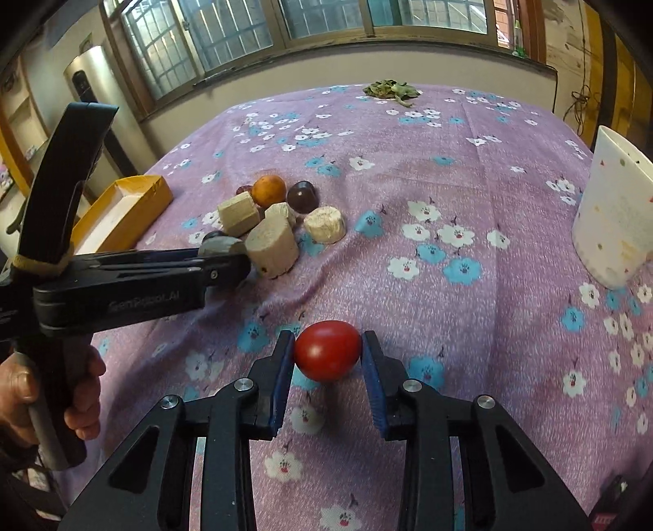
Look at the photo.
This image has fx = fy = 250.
Q: Identify whichever of the red tomato at column 329, row 349 and point column 281, row 126 lies farther from the camera. Reply in plain English.
A: Point column 281, row 126, it's more distant.
Q: Which of point column 436, row 215 and point column 296, row 78 is the camera farther from? Reply in plain English.
A: The more distant is point column 296, row 78.
Q: Can you tell me which is farther away, point column 244, row 88 or point column 392, row 88? Reply in plain English.
A: It would be point column 244, row 88.
Q: Point column 410, row 104 — depth? Reply in plain English.
A: It's about 33.5 centimeters away.
Q: I want to know how far point column 385, row 386 is from the camera. Reply in plain English.
A: I'd say 7.7 centimeters.
Q: need distance the red tomato at column 329, row 349 to point column 296, row 78
Reply in plain English.
A: They're about 136.4 centimeters apart.
Q: Kindly provide the distance between point column 436, row 215 and point column 392, row 88. Reply in plain English.
A: Roughly 34.8 centimeters.
